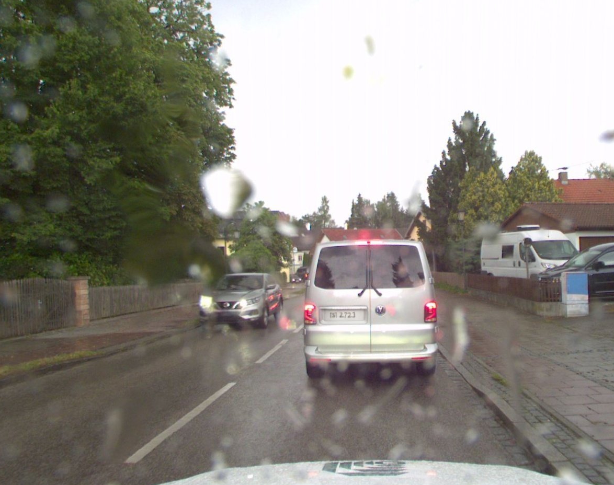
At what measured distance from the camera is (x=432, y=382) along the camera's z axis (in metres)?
6.29

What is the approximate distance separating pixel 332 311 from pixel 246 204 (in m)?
48.4

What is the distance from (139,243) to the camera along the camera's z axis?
19351 millimetres

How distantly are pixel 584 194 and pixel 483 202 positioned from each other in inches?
471

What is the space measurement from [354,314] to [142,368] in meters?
4.06

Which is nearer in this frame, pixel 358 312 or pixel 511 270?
pixel 358 312

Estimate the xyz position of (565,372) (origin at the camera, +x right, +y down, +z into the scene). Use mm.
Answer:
(3437, 1689, 6302)

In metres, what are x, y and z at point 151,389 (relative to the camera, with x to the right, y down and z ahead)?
(-2.04, 1.97, 6.99)

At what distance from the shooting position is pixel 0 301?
12424 mm

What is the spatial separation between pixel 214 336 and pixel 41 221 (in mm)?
5496

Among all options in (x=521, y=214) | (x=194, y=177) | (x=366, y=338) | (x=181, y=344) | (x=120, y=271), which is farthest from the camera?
(x=521, y=214)

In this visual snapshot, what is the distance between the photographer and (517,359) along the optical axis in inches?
304

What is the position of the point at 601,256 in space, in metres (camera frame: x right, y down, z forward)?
(8.74, 0.40, 14.13)

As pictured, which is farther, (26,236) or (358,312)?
(26,236)

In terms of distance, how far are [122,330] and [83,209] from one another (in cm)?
378

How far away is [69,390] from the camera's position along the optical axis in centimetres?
712

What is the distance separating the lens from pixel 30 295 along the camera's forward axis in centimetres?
1344

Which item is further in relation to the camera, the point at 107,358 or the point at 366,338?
the point at 107,358

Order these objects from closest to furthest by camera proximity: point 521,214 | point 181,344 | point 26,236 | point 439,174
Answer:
point 181,344, point 26,236, point 521,214, point 439,174

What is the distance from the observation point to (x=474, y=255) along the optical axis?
82.6ft

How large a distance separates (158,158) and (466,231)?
16848mm

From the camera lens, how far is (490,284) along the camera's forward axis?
19.7 m

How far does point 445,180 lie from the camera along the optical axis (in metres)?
31.9
